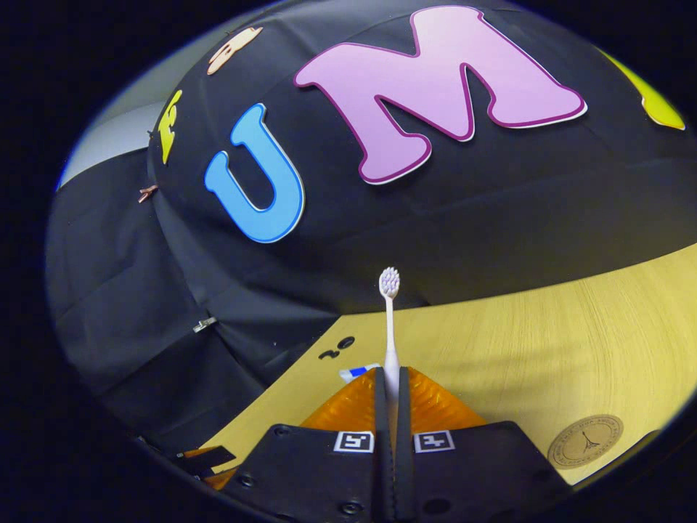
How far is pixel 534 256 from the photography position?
30.7 cm

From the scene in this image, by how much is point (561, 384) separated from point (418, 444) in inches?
10.76

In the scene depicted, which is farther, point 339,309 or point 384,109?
point 339,309

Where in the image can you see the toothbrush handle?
(389,349)

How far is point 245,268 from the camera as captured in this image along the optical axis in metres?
0.64

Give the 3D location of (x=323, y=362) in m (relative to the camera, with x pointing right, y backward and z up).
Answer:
(-0.069, -0.522, -0.278)

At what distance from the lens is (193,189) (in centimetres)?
50.8

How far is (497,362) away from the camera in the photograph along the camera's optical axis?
265 mm

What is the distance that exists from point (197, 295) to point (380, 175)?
831 mm

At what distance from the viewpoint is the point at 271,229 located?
0.52 m

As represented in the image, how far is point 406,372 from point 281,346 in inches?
29.27

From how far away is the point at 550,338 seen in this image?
233mm

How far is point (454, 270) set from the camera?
40.9 centimetres

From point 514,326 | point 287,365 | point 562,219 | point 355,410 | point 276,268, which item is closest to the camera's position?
point 355,410

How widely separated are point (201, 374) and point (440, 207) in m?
0.95

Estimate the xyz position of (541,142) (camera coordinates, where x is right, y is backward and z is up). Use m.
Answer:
(0.248, -0.191, 0.188)

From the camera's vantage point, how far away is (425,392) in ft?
0.32

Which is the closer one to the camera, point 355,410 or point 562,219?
point 355,410
